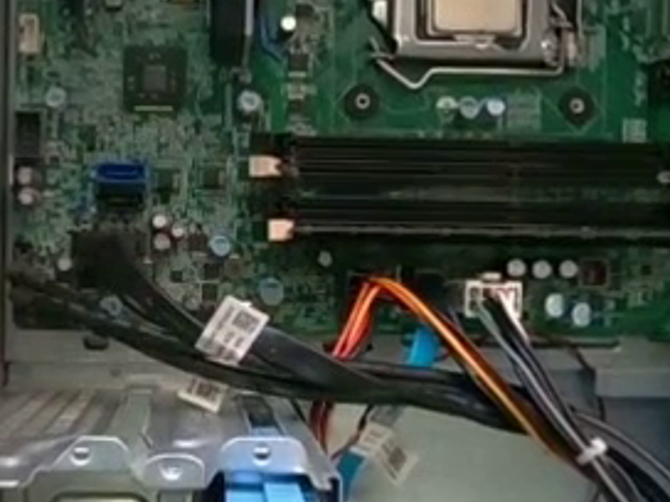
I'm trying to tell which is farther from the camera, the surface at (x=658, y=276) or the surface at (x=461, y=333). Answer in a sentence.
As for the surface at (x=658, y=276) and the surface at (x=461, y=333), the farther away is the surface at (x=658, y=276).
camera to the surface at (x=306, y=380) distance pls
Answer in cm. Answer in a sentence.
Along the camera's viewing axis, the surface at (x=306, y=380) is 27.3 centimetres out.
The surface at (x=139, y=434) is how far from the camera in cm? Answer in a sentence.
Looking through the camera, the surface at (x=139, y=434) is about 22.1 centimetres away.
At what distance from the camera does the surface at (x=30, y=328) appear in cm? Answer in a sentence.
The distance from the camera to the surface at (x=30, y=328) is 33.1 centimetres.
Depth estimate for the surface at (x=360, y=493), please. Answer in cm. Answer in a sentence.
The surface at (x=360, y=493) is at a depth of 35.8 centimetres.
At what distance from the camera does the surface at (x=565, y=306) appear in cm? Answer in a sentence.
The distance between the camera and the surface at (x=565, y=306) comes out to 34.7 centimetres.
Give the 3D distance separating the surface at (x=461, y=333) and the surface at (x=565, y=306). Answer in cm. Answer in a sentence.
The vector from the surface at (x=461, y=333) to the surface at (x=565, y=306) has a length of 6.6 centimetres.
